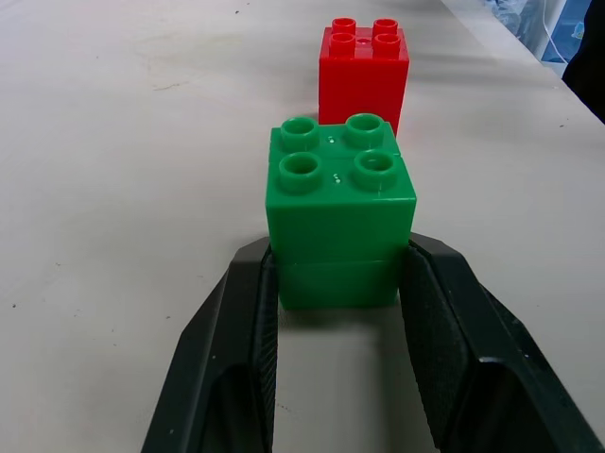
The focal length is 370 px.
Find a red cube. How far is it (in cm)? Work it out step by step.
Position in the image: (364, 60)
Edge pixels: (319, 67), (406, 77)
Size in pixels = √((406 - 319)² + (77 - 67)²) = 88 px
Real size ≈ 3.1 cm
Distance from the camera = focal length · real size / size in pixels = 370 · 3.1 / 88 = 13.0 cm
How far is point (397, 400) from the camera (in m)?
0.080
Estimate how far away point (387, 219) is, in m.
0.084
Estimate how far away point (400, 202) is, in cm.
8.1
